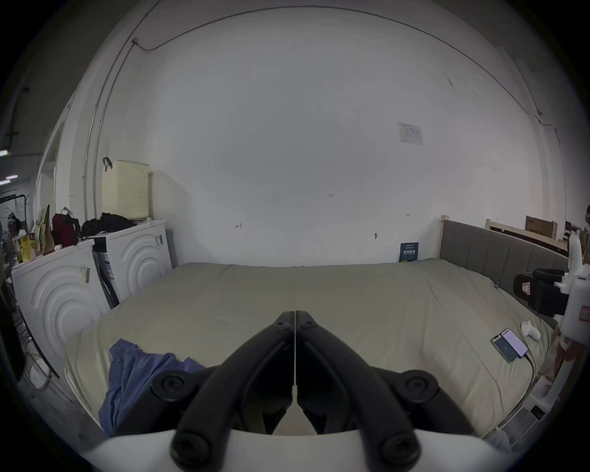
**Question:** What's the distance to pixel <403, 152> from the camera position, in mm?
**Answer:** 1060 mm

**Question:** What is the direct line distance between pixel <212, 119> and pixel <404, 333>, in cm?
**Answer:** 174.2 cm

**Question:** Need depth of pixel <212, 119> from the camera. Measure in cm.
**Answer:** 108.0 cm

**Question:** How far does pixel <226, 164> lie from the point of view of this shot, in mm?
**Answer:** 1154 mm

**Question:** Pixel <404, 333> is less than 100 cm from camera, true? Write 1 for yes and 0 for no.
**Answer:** 1

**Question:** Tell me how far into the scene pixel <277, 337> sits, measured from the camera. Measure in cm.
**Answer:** 7.9 cm

